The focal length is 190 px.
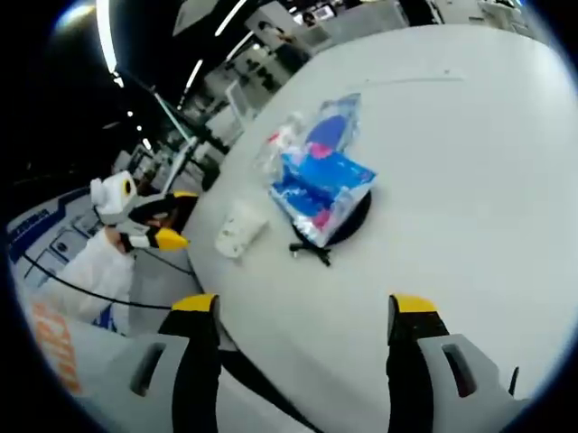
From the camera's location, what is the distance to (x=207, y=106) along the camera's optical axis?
12.899 feet

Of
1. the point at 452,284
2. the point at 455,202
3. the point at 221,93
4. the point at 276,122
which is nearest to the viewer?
the point at 452,284

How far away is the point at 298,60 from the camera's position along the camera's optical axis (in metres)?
2.703

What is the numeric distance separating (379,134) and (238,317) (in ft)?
1.160

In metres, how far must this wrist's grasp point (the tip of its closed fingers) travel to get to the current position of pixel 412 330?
0.075

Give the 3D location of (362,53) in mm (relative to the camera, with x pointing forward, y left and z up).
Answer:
(476, -224, 559)

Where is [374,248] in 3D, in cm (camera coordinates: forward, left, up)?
(18.7, -7.9, -3.9)

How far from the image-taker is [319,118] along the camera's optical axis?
14.08 inches

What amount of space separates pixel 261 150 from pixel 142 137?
4947 mm

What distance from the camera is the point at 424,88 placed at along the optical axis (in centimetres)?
24.0

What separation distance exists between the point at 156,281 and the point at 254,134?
53.4 cm

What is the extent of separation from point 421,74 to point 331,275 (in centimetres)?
42.3

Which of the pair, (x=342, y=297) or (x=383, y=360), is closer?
(x=383, y=360)

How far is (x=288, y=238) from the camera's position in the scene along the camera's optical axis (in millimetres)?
270

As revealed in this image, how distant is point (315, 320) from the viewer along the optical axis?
18.4cm

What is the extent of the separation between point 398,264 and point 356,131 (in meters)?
0.224

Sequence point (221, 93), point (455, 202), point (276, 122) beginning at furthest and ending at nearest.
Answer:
point (221, 93)
point (276, 122)
point (455, 202)

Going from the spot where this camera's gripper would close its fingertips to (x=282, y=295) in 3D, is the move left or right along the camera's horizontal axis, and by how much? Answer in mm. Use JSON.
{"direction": "left", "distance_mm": 33}

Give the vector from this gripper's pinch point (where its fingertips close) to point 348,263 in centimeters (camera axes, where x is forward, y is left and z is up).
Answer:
(7.0, -4.2, -0.1)

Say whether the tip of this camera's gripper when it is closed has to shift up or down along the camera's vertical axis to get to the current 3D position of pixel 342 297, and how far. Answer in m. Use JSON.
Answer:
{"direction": "down", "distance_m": 0.034}

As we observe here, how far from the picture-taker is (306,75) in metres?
0.664

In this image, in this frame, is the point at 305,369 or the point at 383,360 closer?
the point at 383,360

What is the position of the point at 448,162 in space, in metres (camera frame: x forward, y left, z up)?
(0.169, -0.175, 0.057)

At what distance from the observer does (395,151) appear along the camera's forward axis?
22.7 centimetres

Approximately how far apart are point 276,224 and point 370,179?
0.538ft

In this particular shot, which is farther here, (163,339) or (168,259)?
(168,259)

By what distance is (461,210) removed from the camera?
0.464 feet
